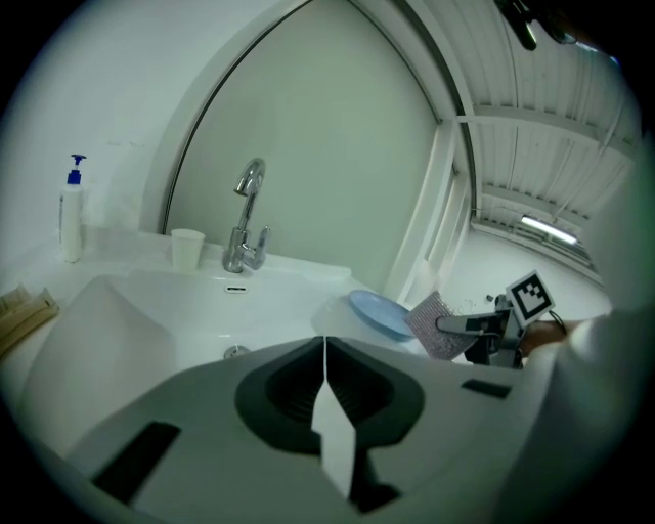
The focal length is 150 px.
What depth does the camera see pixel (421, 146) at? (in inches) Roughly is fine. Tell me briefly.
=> Somewhere near 40 inches.
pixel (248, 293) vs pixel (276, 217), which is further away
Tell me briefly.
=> Pixel (276, 217), by depth.
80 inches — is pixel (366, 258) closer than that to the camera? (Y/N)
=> Y
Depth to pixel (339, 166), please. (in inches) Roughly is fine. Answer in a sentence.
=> It's about 26 inches away.
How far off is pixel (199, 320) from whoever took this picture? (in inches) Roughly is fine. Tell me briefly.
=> Depth: 11 inches.
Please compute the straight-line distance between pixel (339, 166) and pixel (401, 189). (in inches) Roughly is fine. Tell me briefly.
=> Just about 25 inches.
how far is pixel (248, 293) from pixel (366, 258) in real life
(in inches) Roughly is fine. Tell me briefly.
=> About 34 inches, straight-line.
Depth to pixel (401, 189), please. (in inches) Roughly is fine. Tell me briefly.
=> Estimated at 41 inches.
